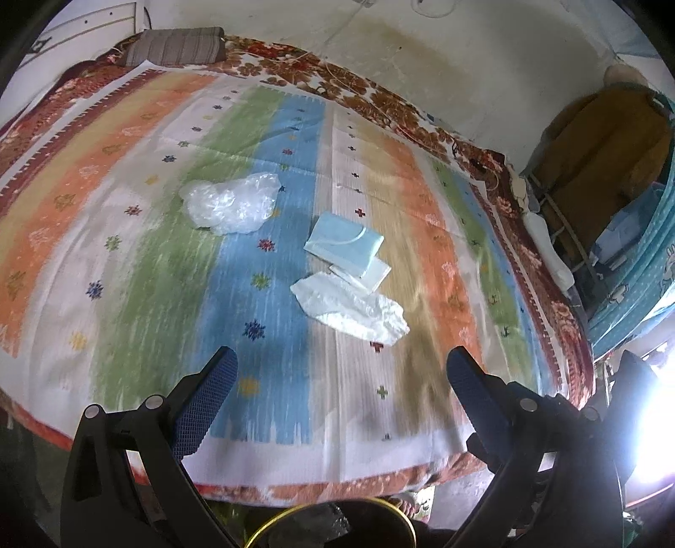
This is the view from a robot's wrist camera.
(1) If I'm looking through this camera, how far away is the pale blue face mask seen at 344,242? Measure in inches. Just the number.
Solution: 13.0
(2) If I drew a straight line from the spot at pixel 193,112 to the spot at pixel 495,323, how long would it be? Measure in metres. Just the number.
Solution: 0.766
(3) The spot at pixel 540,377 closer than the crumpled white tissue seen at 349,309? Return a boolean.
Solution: false
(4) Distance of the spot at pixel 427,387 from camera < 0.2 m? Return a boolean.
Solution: false
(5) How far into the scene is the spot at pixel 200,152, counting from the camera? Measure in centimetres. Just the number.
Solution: 34.7
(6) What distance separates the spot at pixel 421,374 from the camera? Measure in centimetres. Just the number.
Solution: 30.8
